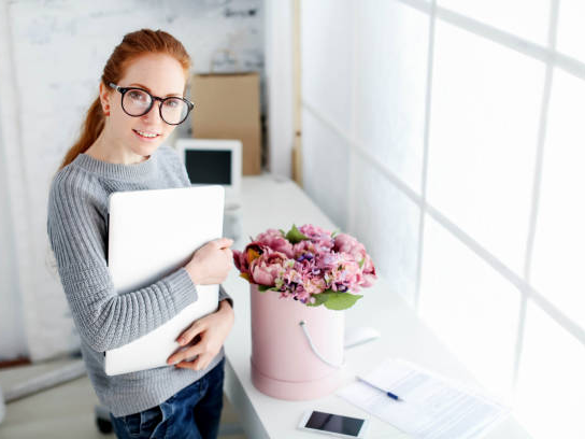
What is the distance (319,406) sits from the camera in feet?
4.80

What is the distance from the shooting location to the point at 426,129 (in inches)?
69.8

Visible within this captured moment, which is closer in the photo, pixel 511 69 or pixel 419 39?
pixel 511 69

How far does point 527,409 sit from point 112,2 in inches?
75.5

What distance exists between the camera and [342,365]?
1525 millimetres

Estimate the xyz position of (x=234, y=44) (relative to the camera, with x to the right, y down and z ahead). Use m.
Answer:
(-0.22, -0.67, 2.74)

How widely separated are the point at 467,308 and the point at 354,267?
0.45 meters

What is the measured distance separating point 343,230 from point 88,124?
4.01 ft

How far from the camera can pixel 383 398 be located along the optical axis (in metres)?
1.48

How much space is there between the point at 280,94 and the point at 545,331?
164 cm

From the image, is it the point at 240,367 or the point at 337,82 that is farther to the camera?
the point at 337,82

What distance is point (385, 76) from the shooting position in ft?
6.59

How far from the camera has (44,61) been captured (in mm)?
2492

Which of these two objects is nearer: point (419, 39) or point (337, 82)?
point (419, 39)

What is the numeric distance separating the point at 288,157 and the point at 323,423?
5.28ft

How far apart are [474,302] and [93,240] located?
892mm

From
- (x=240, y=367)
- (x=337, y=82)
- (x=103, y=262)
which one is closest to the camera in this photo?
(x=103, y=262)

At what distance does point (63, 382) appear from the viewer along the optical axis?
271 cm

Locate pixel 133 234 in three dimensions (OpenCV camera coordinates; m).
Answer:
(-0.27, 0.03, 1.24)

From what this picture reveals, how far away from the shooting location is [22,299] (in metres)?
2.77

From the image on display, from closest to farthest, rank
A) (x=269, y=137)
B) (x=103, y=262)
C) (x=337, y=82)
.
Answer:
(x=103, y=262)
(x=337, y=82)
(x=269, y=137)

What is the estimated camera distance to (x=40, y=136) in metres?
2.57

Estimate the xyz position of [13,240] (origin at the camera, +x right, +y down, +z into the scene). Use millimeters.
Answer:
(-1054, 79, 2702)
